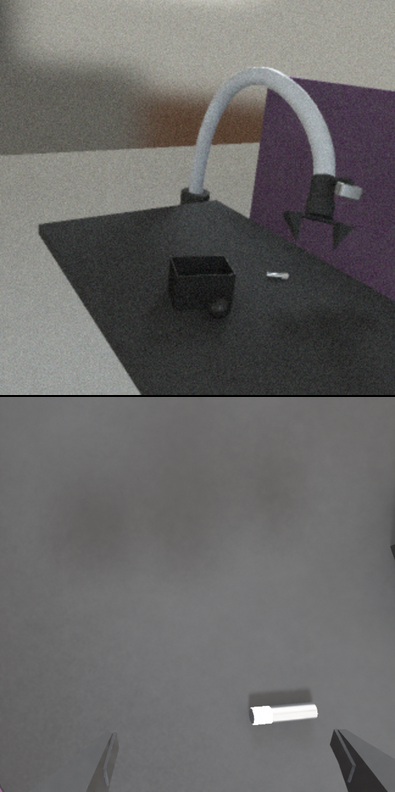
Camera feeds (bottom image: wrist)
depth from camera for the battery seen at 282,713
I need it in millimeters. ~190 mm
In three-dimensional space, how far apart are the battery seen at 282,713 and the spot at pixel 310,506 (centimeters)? ~15.6 cm
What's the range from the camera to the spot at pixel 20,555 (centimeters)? ~18.9 cm
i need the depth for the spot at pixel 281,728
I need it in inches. ~7.8 in
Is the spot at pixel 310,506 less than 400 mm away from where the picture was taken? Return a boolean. true
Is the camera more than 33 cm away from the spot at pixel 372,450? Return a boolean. false
